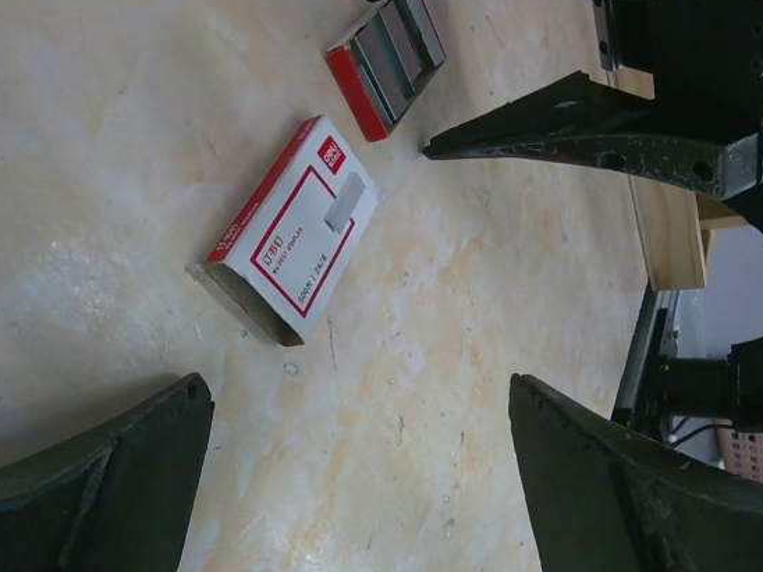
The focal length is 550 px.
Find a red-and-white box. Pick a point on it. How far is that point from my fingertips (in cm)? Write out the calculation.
Where the fingertips would meet: pixel (359, 389), depth ≈ 14.9 cm
Red-and-white box: pixel (280, 259), depth ≈ 16.2 cm
Ahead = object depth − fingertip depth = 16.2 − 14.9 = 1.3 cm
Right of the fingertips ≈ -2.3 cm
Down from the fingertips ≈ -3.7 cm
Distance = √(ahead² + right² + down²) = √(1.3² + (-2.3)² + (-3.7)²) = 4.5 cm
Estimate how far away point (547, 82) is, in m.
0.38
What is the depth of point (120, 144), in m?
0.14
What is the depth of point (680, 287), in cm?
60.1
